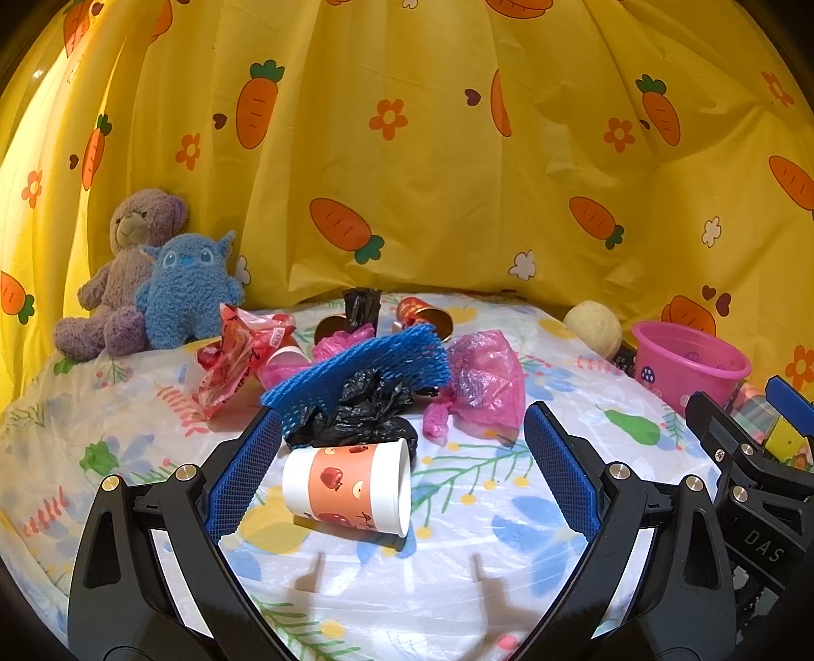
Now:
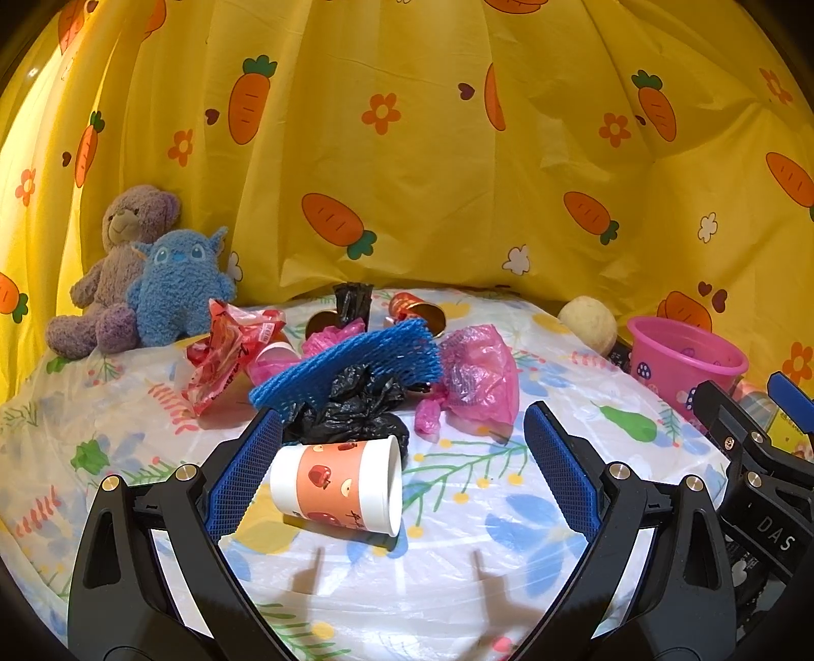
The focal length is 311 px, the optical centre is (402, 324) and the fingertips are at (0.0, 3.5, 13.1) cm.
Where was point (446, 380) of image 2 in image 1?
[454, 384]
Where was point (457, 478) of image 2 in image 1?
[464, 480]
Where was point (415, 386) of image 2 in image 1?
[424, 390]
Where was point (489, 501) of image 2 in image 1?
[495, 503]
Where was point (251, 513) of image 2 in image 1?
[259, 514]
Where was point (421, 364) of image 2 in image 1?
[429, 369]
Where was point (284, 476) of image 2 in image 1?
[296, 478]
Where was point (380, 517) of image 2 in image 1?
[390, 518]
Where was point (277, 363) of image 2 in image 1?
[288, 367]
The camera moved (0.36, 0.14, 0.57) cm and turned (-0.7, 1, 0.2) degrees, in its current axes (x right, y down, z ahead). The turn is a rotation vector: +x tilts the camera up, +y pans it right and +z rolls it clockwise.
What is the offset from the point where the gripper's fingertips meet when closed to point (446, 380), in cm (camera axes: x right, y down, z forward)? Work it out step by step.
Same point in image 1: (454, 384)
Lens distortion: small
Corrected for the turn = (454, 384) rotated by (0.7, -1, -0.2) degrees = (449, 380)
Disparity in x = 449 − 446 = 3 px, too small to triangulate
Estimated depth ≈ 29.6 cm
Right of the camera ≈ 4.3 cm
Down from the camera ≈ 5.5 cm
From the fingertips = (right, down, depth) − fingertips = (4.3, 5.5, 29.6) − (0.0, 3.5, 13.1) = (4.3, 2.0, 16.5) cm
Between the fingers? no
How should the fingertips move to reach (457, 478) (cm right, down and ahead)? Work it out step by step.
Same point in image 1: (464, 480)
Lens distortion: too large to triangulate
Estimated depth ≈ 23.3 cm
Right of the camera ≈ 4.6 cm
Down from the camera ≈ 12.8 cm
From the fingertips = (right, down, depth) − fingertips = (4.6, 12.8, 23.3) − (0.0, 3.5, 13.1) = (4.6, 9.3, 10.2) cm
Between the fingers? no
